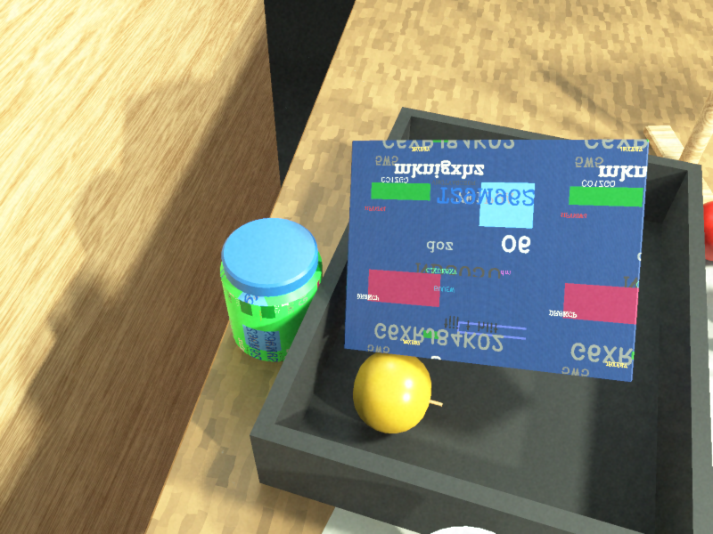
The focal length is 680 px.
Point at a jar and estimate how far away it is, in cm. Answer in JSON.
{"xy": [269, 284], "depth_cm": 51.8}
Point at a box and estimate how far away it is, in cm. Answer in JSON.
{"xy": [497, 252], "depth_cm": 48.2}
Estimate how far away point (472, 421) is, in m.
0.553
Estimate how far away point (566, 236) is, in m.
0.464
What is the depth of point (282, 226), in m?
0.560
